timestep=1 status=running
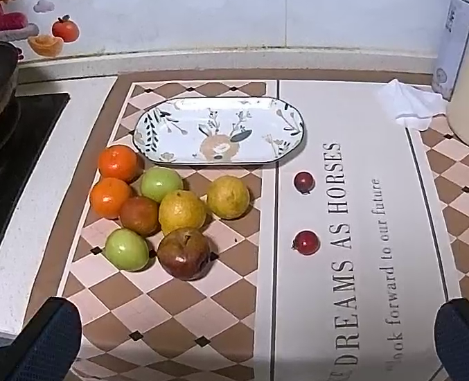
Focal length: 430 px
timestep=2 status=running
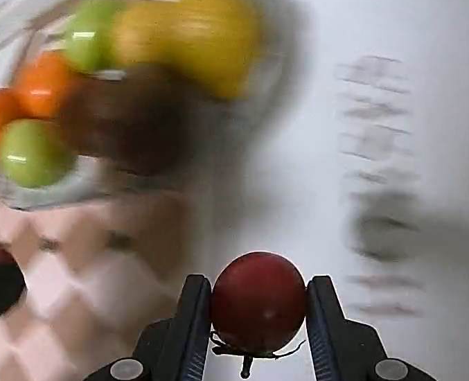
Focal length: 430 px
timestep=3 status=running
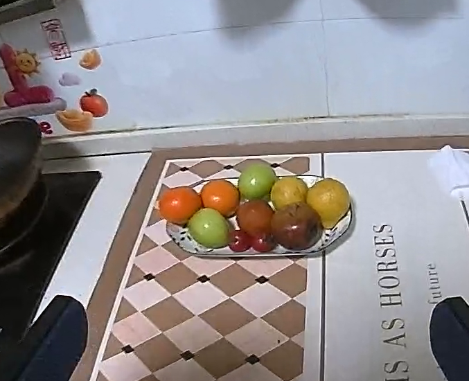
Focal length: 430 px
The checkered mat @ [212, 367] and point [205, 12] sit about 516 millimetres from each other.
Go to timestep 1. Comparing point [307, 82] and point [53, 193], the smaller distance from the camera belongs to point [53, 193].
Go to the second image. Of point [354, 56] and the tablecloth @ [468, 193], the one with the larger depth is point [354, 56].
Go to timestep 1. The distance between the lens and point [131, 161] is 634 millimetres.
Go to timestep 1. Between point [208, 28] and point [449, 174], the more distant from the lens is point [208, 28].
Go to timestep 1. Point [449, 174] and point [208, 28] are 505 millimetres apart.
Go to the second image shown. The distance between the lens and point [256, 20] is 205 millimetres.
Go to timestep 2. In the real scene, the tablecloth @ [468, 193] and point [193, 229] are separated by 151 millimetres, point to point.
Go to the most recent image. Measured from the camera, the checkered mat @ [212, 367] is 489 millimetres away.
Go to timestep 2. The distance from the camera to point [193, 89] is 224 millimetres.
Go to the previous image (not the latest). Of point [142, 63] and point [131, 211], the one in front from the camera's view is point [142, 63].
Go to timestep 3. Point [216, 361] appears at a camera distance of 494 millimetres.
